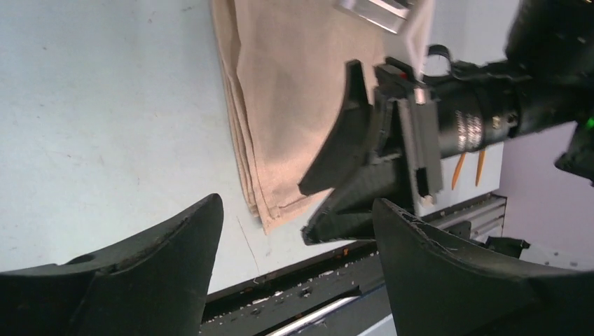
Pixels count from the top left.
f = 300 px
Forward distance along the approach axis, fingertips to the cloth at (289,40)? (in inches) No need to be exact.
=> 9
Does the ray from the fingers go within 0.48 inches of the cloth? Reply YES or NO.
=> NO
